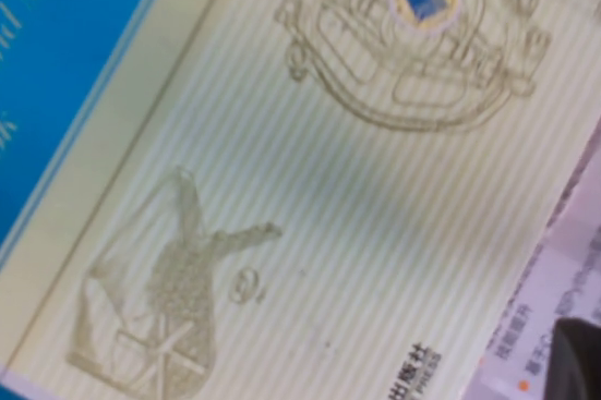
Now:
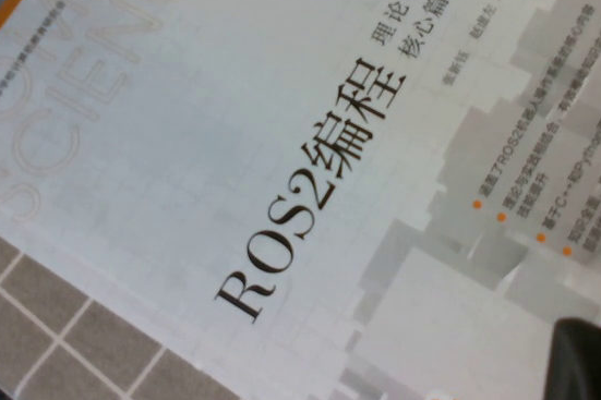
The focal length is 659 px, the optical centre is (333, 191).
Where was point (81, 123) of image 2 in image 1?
out of view
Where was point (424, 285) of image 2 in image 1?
out of view
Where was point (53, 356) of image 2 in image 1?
out of view
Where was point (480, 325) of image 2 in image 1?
out of view
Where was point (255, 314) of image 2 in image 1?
out of view
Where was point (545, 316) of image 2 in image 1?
out of view
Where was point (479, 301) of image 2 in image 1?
out of view
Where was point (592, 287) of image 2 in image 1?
out of view
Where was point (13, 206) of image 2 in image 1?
out of view
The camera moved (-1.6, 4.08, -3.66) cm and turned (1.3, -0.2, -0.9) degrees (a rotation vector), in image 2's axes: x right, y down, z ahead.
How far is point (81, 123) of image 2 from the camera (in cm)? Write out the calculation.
Same point in image 1: out of view, so can't triangulate
Depth ~ 23.9 cm
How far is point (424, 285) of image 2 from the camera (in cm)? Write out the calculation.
Same point in image 1: out of view, so can't triangulate
Depth ~ 20.9 cm
